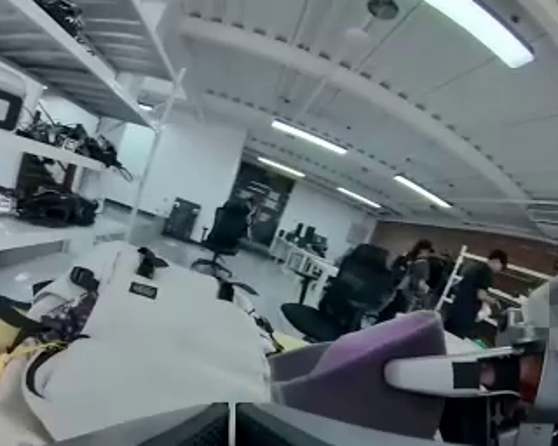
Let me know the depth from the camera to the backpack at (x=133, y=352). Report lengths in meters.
0.241 meters
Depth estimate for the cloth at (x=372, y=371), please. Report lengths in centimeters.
20.2 centimeters
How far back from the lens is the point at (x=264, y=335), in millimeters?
440 millimeters
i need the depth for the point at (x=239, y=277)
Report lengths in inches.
154.8 inches
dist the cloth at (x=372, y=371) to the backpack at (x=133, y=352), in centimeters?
24.9 centimeters
